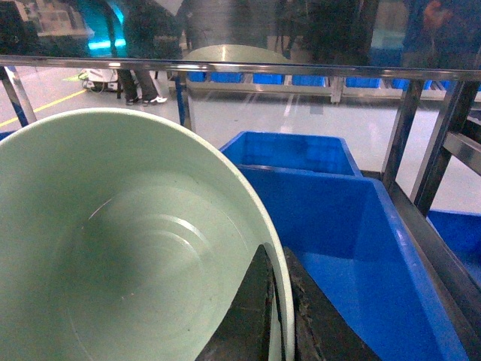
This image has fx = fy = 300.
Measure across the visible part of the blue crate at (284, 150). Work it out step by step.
Real size ~ 32.5 cm
Opposite edges: (225, 145), (351, 157)
Size in the image = sqrt((351 - 225)**2 + (157 - 145)**2) = 127 px
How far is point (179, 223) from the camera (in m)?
0.125
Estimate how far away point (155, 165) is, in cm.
11.1
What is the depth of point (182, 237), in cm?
12.5
